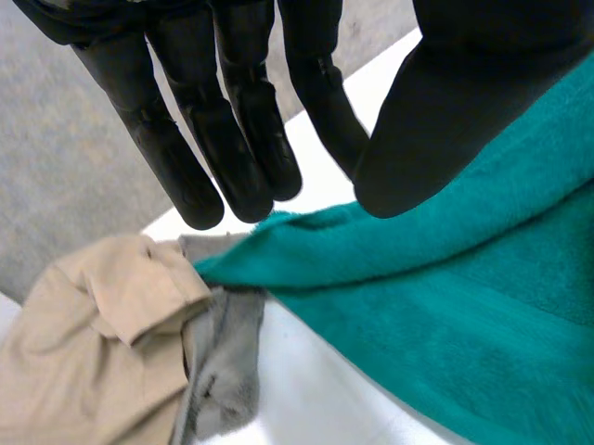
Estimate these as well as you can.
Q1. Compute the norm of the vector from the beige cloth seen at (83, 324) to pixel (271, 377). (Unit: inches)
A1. about 7 in

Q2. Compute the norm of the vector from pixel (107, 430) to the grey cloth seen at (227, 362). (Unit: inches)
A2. about 4 in

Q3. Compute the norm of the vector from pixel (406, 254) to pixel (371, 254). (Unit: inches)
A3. about 1 in

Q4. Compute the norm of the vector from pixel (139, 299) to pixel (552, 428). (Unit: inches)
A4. about 11 in

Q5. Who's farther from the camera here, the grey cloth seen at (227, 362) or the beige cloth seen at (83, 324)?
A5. the beige cloth

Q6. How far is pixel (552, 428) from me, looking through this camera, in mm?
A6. about 193 mm

